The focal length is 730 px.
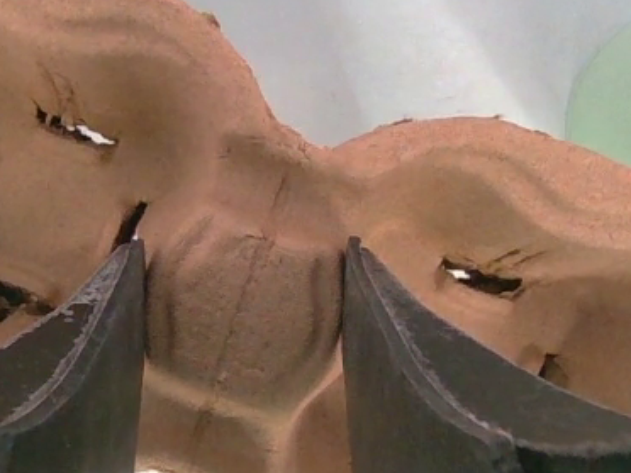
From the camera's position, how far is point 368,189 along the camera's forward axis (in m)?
0.154

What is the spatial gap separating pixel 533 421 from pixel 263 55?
0.233 metres

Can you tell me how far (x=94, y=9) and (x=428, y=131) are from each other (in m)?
0.073

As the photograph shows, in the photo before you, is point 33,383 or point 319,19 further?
point 319,19

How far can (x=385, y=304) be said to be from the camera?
0.367ft

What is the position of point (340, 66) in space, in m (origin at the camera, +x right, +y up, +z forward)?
(0.009, 0.067, 0.286)

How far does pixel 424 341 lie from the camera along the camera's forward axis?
3.84 inches

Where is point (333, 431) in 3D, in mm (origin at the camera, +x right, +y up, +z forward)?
(4, -46, 177)

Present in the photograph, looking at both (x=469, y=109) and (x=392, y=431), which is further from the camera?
(x=469, y=109)

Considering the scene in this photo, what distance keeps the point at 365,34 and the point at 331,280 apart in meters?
0.165

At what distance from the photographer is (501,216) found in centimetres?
15.9

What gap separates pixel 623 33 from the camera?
0.281 m

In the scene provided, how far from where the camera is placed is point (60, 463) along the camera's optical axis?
0.071 meters

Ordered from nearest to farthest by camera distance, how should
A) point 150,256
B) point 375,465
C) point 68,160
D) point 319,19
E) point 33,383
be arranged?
point 33,383, point 375,465, point 150,256, point 68,160, point 319,19

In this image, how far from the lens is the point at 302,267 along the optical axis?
147 mm

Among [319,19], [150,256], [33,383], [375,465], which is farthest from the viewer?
[319,19]

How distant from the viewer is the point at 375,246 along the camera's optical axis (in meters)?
0.170

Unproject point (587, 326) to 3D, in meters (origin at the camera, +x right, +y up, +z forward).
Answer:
(0.064, -0.021, 0.181)

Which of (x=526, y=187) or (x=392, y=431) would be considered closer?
(x=392, y=431)

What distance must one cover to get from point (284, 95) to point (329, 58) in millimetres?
24

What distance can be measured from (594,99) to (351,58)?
9.1 cm

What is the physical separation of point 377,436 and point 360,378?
0.016 metres

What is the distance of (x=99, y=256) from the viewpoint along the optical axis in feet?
0.554
